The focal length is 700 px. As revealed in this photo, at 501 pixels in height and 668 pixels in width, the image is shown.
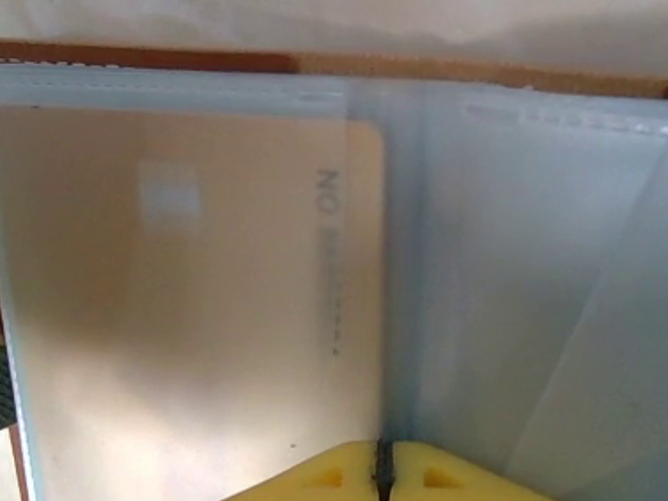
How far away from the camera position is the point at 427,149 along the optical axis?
7.8 centimetres

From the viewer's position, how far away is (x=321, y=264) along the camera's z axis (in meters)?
0.085

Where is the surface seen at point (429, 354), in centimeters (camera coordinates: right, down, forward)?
(1.2, 1.3, 8.4)

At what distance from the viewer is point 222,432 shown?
0.323 ft

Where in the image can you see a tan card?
[172, 264]

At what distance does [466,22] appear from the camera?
7.8 centimetres

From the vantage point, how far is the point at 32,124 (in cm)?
9.5

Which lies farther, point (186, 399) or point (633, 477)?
point (186, 399)

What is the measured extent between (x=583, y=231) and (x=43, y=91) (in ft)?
0.233

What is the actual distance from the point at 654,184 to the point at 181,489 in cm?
7.8

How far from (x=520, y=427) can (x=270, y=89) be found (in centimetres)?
5.0

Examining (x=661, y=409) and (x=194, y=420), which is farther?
(x=194, y=420)

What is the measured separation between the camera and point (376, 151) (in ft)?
0.260

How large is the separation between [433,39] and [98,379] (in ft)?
0.220

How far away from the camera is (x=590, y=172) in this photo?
0.229 ft

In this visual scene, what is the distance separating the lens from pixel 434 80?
0.080 meters

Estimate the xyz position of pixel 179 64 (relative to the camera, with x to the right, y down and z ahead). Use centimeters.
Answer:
(-2.1, -2.6, 9.8)
